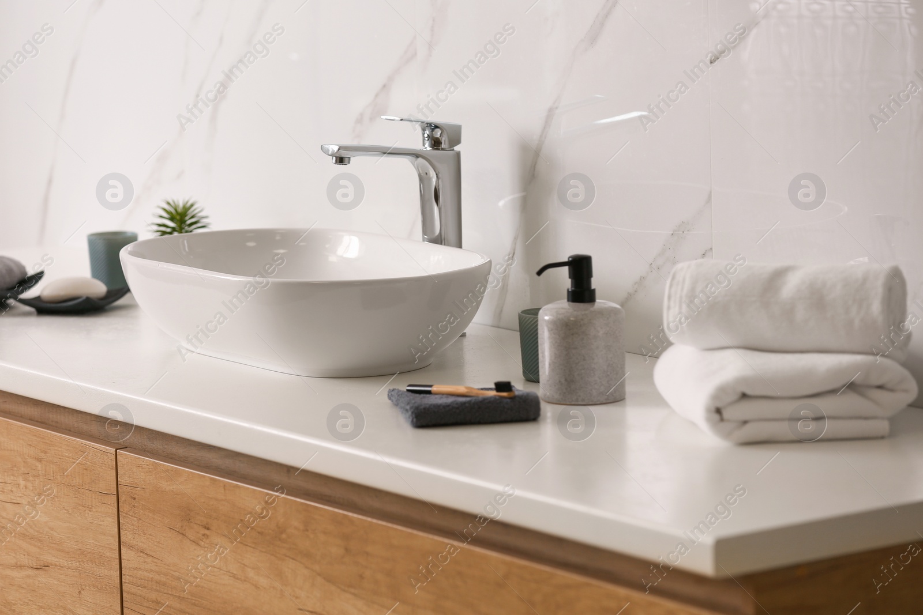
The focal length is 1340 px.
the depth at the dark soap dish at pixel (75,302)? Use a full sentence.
The camera sees the dark soap dish at pixel (75,302) at a depth of 2.037 m.
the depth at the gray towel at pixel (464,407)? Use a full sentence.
The camera sees the gray towel at pixel (464,407) at a depth of 1.435 m.
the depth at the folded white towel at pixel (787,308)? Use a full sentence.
The camera sees the folded white towel at pixel (787,308) at a depth of 1.365 m.
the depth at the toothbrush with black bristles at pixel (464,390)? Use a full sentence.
The camera sees the toothbrush with black bristles at pixel (464,390) at a depth of 1.464 m.
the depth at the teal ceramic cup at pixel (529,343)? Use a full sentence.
The camera sees the teal ceramic cup at pixel (529,343) at a depth of 1.602 m.
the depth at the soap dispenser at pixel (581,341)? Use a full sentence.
The camera sees the soap dispenser at pixel (581,341) at a depth of 1.488 m.
